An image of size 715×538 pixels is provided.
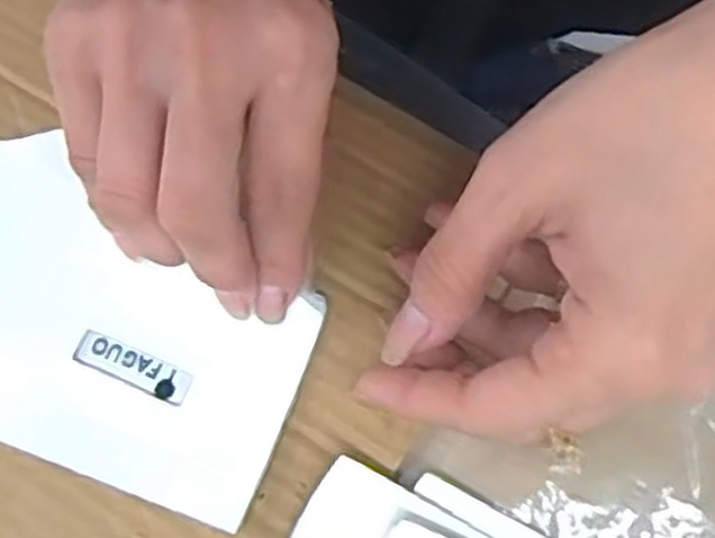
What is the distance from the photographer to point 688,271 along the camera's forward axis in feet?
0.660

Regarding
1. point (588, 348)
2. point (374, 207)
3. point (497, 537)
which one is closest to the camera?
point (588, 348)

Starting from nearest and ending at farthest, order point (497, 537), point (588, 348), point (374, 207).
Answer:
1. point (588, 348)
2. point (497, 537)
3. point (374, 207)

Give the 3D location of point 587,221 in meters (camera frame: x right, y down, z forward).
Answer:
(0.052, -0.011, 0.209)

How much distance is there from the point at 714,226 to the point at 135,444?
157mm

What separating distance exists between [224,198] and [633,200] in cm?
9.4

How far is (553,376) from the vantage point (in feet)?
0.685

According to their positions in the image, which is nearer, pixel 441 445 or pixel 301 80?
pixel 301 80

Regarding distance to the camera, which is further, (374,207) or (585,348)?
(374,207)

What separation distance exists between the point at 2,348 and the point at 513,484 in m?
0.148

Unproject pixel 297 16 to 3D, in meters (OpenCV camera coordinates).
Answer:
(-0.015, -0.061, 0.215)

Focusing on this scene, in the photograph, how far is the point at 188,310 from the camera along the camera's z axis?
263 millimetres

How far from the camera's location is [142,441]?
249mm

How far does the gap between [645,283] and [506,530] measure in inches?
3.39

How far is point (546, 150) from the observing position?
21.6cm

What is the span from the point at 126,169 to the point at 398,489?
11.0 centimetres

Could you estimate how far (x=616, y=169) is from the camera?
8.20 inches

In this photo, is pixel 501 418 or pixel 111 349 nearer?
pixel 501 418

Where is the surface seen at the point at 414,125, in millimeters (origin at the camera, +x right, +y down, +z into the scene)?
(18, -47, 298)

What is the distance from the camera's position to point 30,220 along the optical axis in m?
0.266

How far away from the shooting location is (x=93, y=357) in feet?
0.842

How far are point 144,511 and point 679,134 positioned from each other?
0.541 feet

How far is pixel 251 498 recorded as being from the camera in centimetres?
24.1
